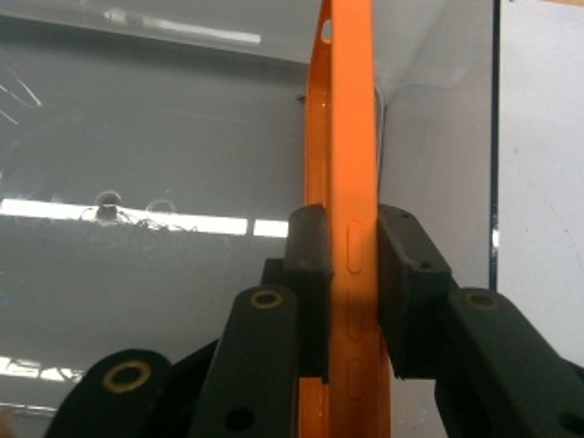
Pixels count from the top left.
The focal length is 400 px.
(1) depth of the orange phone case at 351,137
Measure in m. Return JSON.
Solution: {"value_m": 0.091}
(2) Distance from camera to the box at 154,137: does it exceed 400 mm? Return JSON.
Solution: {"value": false}
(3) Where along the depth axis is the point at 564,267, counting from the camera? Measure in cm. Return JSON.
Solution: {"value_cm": 17.4}
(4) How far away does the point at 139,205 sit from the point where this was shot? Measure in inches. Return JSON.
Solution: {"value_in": 6.8}
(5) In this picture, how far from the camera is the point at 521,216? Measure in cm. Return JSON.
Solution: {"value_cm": 17.8}
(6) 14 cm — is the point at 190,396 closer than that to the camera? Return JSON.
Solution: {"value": true}
